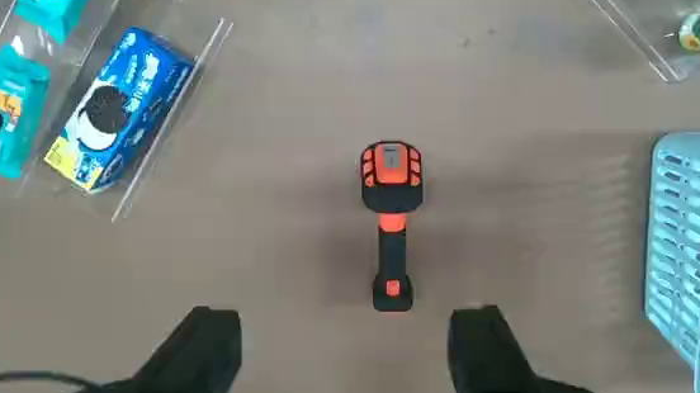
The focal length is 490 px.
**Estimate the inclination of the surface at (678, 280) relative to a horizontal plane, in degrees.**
about 81 deg

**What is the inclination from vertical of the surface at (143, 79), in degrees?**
about 89 deg

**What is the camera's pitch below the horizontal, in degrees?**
about 77 deg

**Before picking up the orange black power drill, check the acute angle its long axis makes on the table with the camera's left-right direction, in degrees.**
about 89 deg

